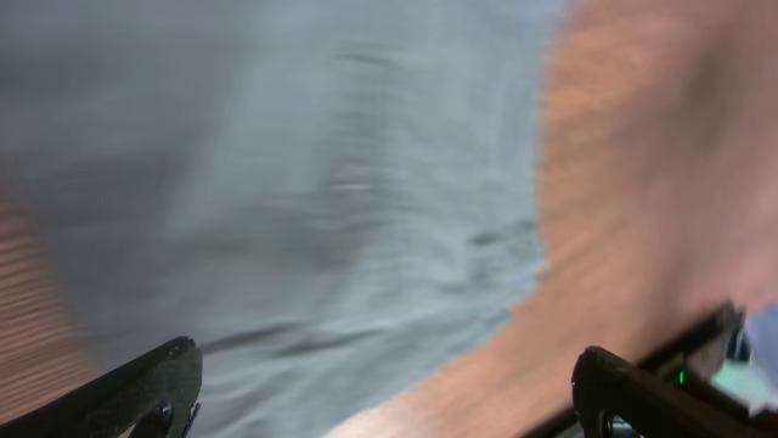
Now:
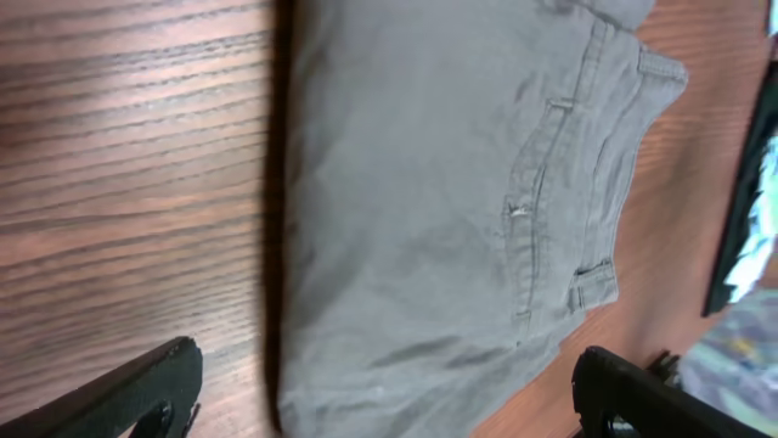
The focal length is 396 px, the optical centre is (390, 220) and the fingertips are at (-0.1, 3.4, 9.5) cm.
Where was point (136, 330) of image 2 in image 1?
out of view
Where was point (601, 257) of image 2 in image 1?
[509, 220]
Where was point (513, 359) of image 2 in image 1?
[413, 336]
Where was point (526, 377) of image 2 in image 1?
[454, 350]
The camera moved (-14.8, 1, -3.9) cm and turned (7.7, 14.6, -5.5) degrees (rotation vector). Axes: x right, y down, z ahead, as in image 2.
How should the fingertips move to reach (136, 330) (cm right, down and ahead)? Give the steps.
In image 1: out of view, so can't triangulate
Estimated depth: about 15.3 cm
Right of the camera = (x - centre x) * depth / focal length = (136 - 390) * 15.3 / 396 = -9.8 cm
Down from the camera = (y - centre y) * depth / focal length = (330 - 220) * 15.3 / 396 = 4.2 cm
Offset = (right, down, depth) - fingertips = (-9.8, 4.2, 15.3) - (-0.1, 3.4, 9.5) = (-9.7, 0.8, 5.8) cm
Between the fingers? no
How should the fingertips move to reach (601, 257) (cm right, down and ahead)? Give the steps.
In image 1: (509, 220)
Lens distortion: small
With the camera's turn undone = (509, 220) rotated by (-7.7, -14.6, 5.5) degrees = (402, 279)
Parallax in x = 402 - 601 = -199 px
Pixels from centre = 402 - 390 = 12 px
Depth = (focal length * move right - pixels from centre * move ahead) / parallax = (396 * (-14.8) - 12 * (-3.9)) / (-199) = (-5860.8 - (-46.8)) / (-199) = -5814 / (-199) = 29.2 cm
Right of the camera = (x - centre x) * depth / focal length = (601 - 390) * 29.2 / 396 = 15.6 cm
Down from the camera = (y - centre y) * depth / focal length = (257 - 220) * 29.2 / 396 = 2.7 cm
Offset = (right, down, depth) - fingertips = (15.6, 2.7, 29.2) - (-0.1, 3.4, 9.5) = (15.7, -0.7, 19.7) cm
Between the fingers? no
